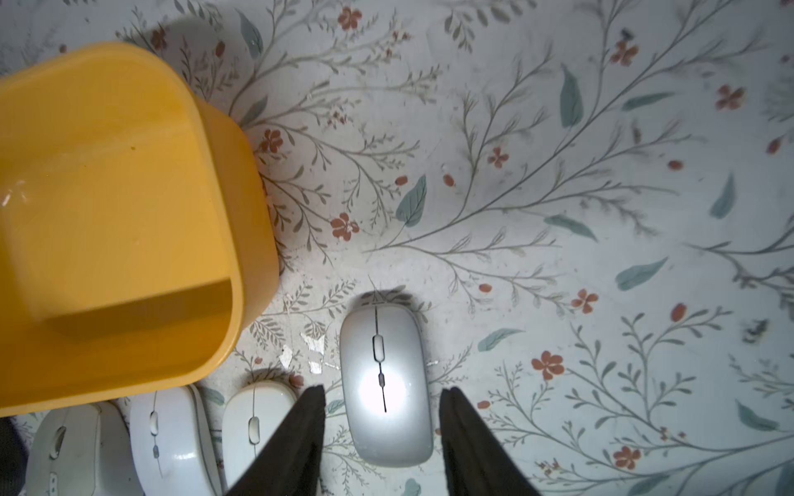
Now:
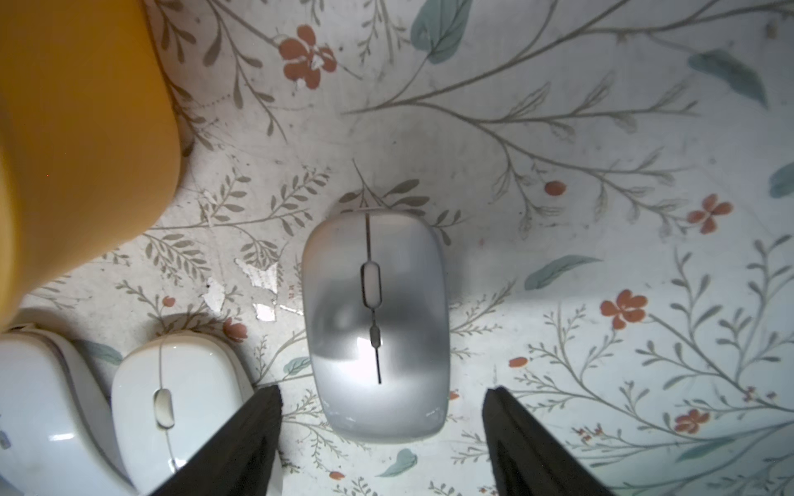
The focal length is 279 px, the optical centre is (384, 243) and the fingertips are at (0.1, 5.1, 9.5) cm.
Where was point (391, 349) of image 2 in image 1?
[392, 388]
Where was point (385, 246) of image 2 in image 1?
[386, 324]
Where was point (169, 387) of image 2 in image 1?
[258, 416]
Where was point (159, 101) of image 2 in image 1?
[273, 253]
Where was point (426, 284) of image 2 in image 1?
[412, 347]
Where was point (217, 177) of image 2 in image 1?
[294, 286]
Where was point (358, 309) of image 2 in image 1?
[371, 363]
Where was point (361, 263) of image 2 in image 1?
[372, 335]
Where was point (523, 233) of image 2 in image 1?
[471, 314]
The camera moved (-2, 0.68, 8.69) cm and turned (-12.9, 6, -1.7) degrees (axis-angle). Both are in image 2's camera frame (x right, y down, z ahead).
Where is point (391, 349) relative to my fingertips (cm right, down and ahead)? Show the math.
Match in image 1: (392, 388)
Lens distortion: small, but non-square pixels can throw off triangulation
Depth by eye: about 10.9 cm
Right of the camera: about 0.3 cm
Down from the camera: about 3.9 cm
Offset = (right, down, depth) - fingertips = (0.3, 3.9, 10.9) - (0.1, 5.1, 9.5) = (0.2, -1.2, 1.4) cm
Between the fingers? no
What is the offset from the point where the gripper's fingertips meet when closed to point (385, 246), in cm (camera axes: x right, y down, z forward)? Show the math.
Match in image 1: (386, 324)
Lens distortion: small
With the camera's turn undone = (386, 324) rotated by (12.9, -6, 1.7) degrees = (356, 259)
Parallax in x = 356 - 385 = -29 px
Pixels from centre = 356 - 384 = -28 px
Depth = (focal length * move right - pixels from centre * move ahead) / parallax = (279 * (-2) - (-28) * 8.69) / (-29) = (-558 - (-243.32)) / (-29) = -314.68 / (-29) = 10.9 cm
Right of the camera = (x - centre x) * depth / focal length = (385 - 384) * 10.9 / 279 = 0.0 cm
Down from the camera = (y - centre y) * depth / focal length = (246 - 243) * 10.9 / 279 = 0.1 cm
Offset = (right, down, depth) - fingertips = (0.0, 0.1, 10.9) - (0.1, 5.1, 9.5) = (-0.1, -5.0, 1.4) cm
Between the fingers? no
